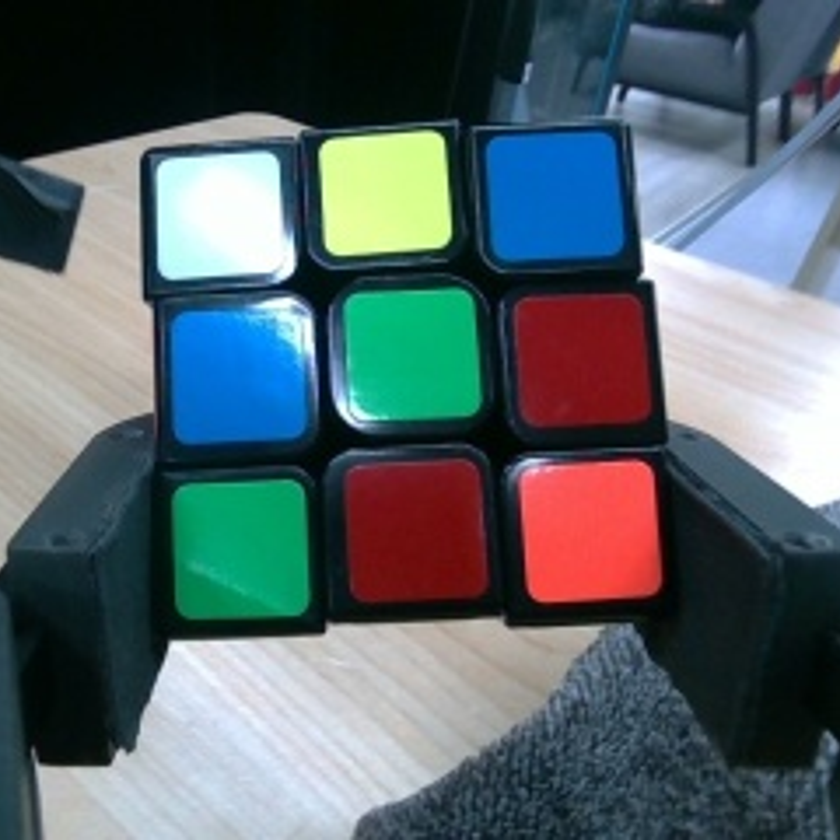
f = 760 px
the scrambled puzzle cube near <411, 411> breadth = 56mm.
the grey fuzzy cloth near <607, 768> vs the scrambled puzzle cube near <411, 411> nearer camera = The scrambled puzzle cube.
3D distance between the scrambled puzzle cube near <411, 411> and the grey fuzzy cloth near <607, 768> = 110mm.
